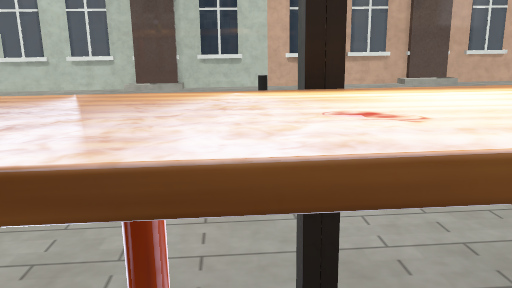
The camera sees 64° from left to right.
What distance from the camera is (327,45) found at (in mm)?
786

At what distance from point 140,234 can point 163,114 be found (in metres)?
0.145

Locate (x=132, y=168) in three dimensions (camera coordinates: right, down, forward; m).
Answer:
(-0.076, 0.015, 0.252)

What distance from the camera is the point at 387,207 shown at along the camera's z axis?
0.270 meters

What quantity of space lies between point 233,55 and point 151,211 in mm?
11014

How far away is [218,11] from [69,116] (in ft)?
35.853

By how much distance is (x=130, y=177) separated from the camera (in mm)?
251

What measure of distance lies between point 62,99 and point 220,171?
442 millimetres

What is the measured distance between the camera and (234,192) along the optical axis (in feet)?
0.848

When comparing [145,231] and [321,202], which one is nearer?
[321,202]

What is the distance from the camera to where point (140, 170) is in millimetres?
252

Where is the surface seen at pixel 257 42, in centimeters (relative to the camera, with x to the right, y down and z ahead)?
(4.1, -275.2, 1107.8)

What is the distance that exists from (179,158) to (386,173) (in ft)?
0.438

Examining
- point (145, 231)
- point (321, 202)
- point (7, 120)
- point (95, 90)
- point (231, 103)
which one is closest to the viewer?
point (321, 202)

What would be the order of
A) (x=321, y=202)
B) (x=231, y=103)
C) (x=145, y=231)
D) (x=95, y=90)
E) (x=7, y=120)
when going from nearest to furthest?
1. (x=321, y=202)
2. (x=7, y=120)
3. (x=145, y=231)
4. (x=231, y=103)
5. (x=95, y=90)

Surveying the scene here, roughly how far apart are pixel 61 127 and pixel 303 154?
0.238 m

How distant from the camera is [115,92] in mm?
10213

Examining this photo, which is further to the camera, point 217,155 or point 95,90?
point 95,90

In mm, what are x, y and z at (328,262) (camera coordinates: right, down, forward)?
(158, 258, 890)

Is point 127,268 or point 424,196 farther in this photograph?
point 127,268

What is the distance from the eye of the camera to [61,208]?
252 millimetres

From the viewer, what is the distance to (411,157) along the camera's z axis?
0.265m

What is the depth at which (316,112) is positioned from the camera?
0.442m
